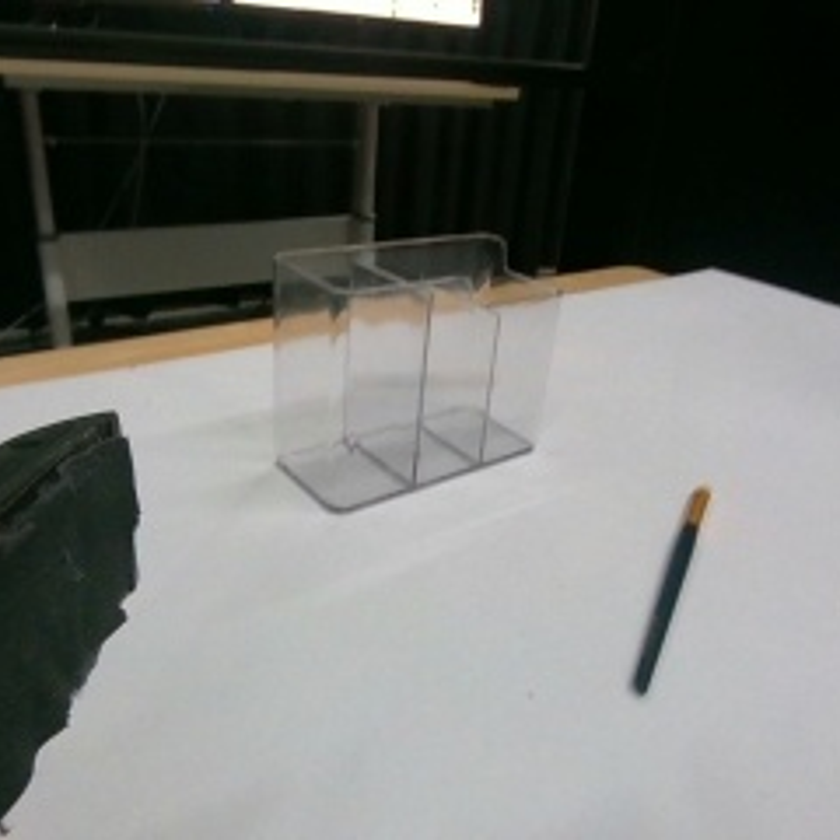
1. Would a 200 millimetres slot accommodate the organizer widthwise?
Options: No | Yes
Yes
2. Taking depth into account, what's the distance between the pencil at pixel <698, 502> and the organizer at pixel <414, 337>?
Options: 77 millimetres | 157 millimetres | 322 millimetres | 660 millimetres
157 millimetres
